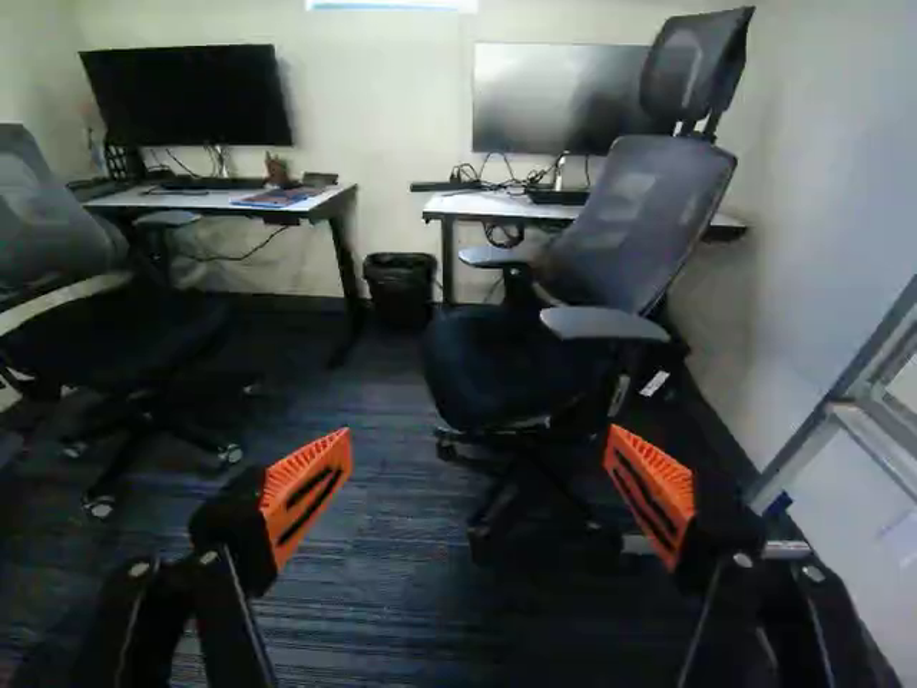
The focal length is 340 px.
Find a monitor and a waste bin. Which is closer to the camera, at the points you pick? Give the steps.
Monitor: at (566, 98), depth ≈ 138.6 cm
Waste bin: at (401, 288), depth ≈ 180.5 cm
Depths: 138.6 < 180.5
Answer: monitor
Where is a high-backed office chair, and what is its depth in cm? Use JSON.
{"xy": [639, 215], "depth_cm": 77.5}
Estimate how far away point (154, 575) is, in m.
0.10
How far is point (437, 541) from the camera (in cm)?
103.8
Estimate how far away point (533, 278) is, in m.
1.06
